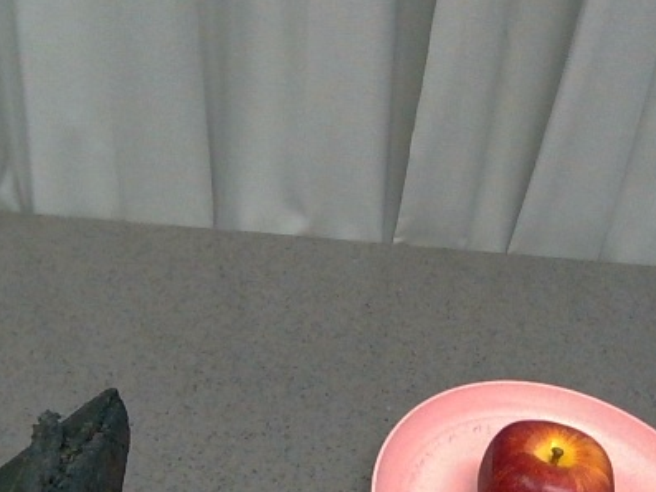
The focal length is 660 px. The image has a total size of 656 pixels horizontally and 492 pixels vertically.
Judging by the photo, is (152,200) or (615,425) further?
(152,200)

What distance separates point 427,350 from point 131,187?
0.374 metres

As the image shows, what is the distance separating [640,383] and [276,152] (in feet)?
1.339

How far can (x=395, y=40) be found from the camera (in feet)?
2.081

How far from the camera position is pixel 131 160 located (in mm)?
712

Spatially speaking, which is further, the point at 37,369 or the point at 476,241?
the point at 476,241

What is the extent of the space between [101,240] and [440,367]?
0.384m

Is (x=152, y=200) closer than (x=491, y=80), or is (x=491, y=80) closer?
(x=491, y=80)

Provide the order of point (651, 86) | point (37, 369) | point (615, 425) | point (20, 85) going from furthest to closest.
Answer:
point (20, 85), point (651, 86), point (37, 369), point (615, 425)

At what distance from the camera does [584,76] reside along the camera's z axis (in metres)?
0.612

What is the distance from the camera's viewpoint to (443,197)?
69.5 centimetres

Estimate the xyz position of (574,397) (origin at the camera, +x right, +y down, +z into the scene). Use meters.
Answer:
(0.183, 0.112, 0.479)

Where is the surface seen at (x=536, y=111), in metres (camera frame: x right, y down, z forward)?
(0.203, -0.131, 0.652)

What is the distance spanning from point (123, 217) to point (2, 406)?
30.2cm

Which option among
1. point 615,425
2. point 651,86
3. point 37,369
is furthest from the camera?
point 651,86

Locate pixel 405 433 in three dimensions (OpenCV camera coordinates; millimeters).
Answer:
(53, 128, 442)

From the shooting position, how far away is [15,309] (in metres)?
0.595

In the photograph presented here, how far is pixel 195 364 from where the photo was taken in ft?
1.760

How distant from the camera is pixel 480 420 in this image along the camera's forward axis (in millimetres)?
470

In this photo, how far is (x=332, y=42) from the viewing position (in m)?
0.630

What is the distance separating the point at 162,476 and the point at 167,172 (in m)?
0.369

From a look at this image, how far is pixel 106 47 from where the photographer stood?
653 millimetres

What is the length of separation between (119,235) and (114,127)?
11.2cm
